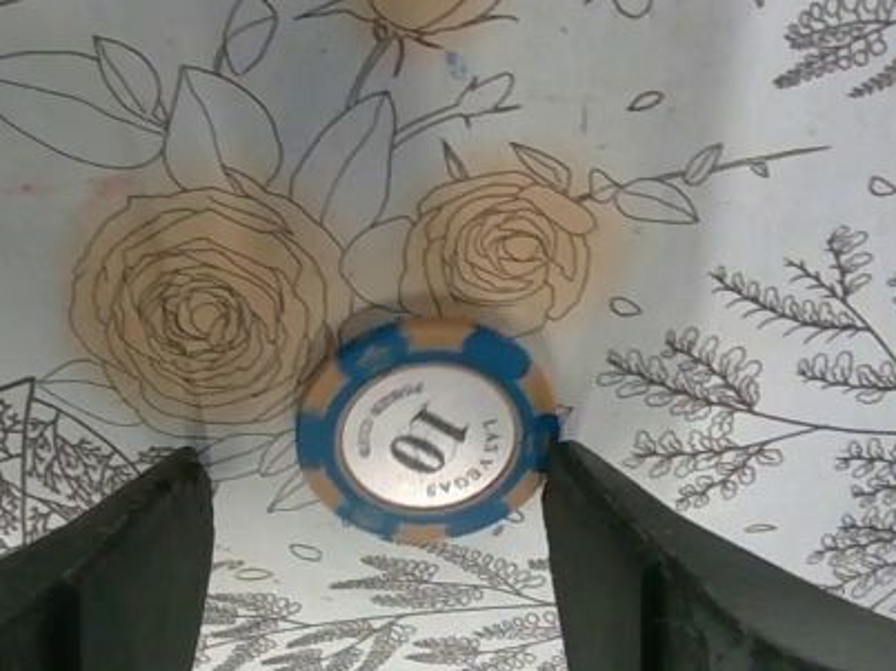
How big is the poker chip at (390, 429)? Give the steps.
Physical size ≈ 4.0 cm
Opposite edges: (296, 429), (556, 429)
Size in pixels = 556 - 296 = 260 px
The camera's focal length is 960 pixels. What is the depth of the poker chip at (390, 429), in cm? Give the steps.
Depth = focal length × physical size / size in pixels = 960 × 4.0 / 260 = 14.8 cm
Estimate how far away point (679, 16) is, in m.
0.12
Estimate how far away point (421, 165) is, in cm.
12.7
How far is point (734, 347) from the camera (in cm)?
14.2
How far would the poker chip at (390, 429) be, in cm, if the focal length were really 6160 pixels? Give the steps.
Depth = focal length × physical size / size in pixels = 6160 × 4.0 / 260 = 94.8 cm
